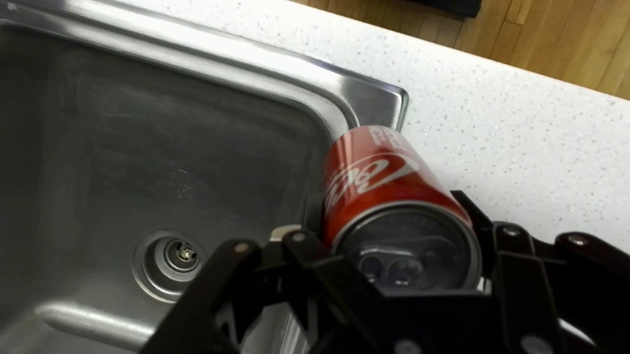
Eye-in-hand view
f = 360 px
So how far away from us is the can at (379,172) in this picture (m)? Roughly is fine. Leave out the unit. 0.15
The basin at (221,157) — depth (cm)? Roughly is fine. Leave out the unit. 46
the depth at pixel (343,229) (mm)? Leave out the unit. 131
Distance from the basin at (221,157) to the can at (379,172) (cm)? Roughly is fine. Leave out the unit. 35
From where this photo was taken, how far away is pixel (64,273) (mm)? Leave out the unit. 505
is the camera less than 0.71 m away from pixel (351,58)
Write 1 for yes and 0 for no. 1
